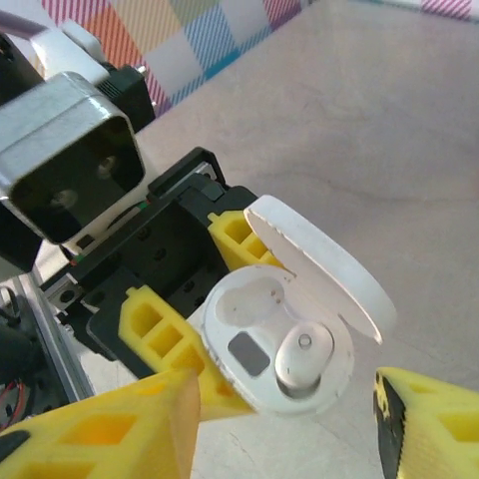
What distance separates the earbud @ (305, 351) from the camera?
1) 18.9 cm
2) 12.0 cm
2)
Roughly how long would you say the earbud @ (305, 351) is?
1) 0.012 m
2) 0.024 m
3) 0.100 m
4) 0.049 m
2)
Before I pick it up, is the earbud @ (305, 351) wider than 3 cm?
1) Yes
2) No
2)
